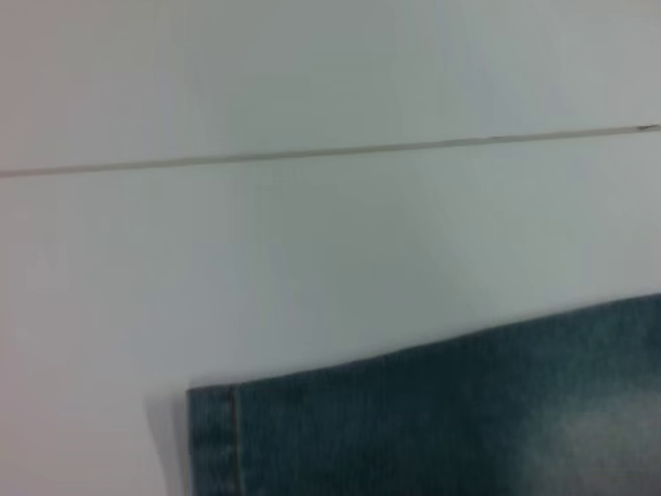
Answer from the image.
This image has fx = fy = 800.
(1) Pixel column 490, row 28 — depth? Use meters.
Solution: The camera is 0.504 meters from pixel column 490, row 28.
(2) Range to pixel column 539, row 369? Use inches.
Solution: 14.3 inches or so.
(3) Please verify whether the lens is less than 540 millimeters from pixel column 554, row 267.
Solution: yes
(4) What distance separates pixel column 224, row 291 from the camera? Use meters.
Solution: 0.335 meters.
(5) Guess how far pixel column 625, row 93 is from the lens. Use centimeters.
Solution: It's roughly 51.1 centimeters from the lens.
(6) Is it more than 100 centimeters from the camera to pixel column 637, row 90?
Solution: no
